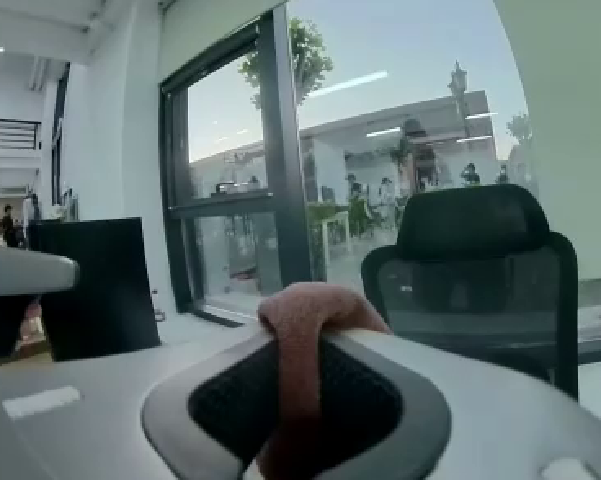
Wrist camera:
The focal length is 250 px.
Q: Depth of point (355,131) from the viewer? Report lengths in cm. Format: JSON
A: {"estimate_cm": 79.6}
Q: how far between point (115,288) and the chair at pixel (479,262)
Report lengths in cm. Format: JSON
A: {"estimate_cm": 108.6}
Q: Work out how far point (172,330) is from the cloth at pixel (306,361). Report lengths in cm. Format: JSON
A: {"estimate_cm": 149.2}
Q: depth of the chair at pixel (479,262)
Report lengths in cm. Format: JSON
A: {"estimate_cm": 49.3}
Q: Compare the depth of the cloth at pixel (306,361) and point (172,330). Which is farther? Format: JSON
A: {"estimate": "point (172,330)"}
